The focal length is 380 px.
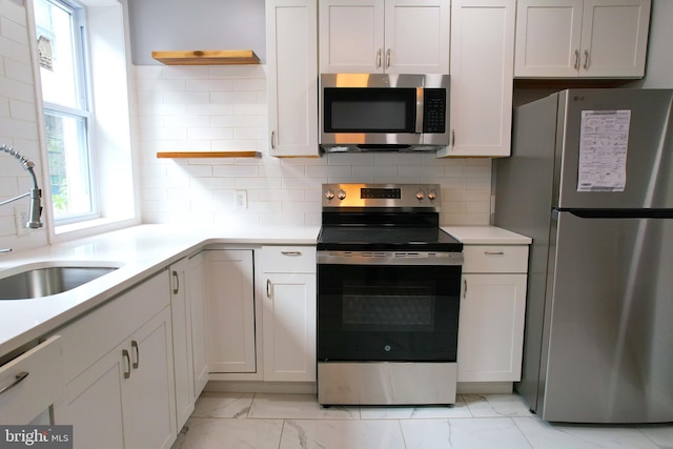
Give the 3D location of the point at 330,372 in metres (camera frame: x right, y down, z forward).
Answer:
(-0.03, 0.81, 2.04)

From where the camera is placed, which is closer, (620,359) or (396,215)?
(620,359)

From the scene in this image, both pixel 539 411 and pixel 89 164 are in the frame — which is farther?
pixel 89 164

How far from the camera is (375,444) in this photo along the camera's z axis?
5.94ft

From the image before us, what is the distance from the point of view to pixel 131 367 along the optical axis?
129 cm

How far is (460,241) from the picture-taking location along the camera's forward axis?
202 centimetres

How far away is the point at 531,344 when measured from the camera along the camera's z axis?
2.04 metres

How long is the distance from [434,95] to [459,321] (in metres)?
1.27

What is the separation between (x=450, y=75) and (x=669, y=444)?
2.18 meters

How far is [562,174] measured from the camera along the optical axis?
1.77m

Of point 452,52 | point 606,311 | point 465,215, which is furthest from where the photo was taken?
point 465,215

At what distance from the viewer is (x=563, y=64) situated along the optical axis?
2.18m

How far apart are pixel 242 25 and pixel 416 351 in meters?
2.29

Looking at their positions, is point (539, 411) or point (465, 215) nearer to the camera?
point (539, 411)

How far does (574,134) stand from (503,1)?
0.95m

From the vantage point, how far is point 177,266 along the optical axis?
1.69 m

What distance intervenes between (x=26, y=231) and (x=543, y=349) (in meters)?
2.54

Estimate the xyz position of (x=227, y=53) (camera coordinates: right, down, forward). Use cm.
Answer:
(-65, -102, 225)

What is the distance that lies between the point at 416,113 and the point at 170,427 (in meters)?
1.96

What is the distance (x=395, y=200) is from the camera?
8.07ft

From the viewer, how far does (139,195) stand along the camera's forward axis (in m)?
2.58

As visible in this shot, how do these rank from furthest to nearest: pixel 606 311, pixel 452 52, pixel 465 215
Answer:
pixel 465 215, pixel 452 52, pixel 606 311

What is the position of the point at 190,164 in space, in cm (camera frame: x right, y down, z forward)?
(-100, -41, 259)
